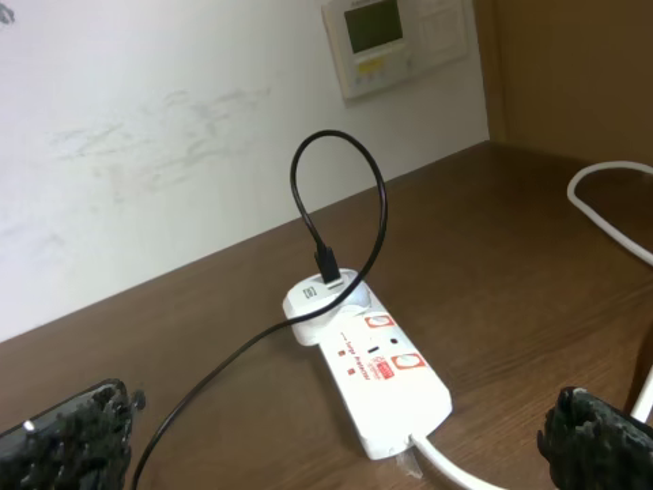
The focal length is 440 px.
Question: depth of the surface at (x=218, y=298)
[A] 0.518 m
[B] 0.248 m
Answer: [A]

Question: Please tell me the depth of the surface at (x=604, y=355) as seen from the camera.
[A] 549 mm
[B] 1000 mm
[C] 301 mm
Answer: [C]

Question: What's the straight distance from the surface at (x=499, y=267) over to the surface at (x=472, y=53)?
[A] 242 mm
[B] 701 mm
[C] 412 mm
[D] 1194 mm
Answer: [C]

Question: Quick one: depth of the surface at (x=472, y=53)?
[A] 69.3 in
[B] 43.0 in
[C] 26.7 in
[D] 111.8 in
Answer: [C]

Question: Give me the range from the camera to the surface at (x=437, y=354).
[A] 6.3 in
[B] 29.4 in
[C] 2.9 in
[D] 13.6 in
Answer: [D]

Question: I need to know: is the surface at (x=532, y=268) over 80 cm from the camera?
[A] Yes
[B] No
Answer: [B]

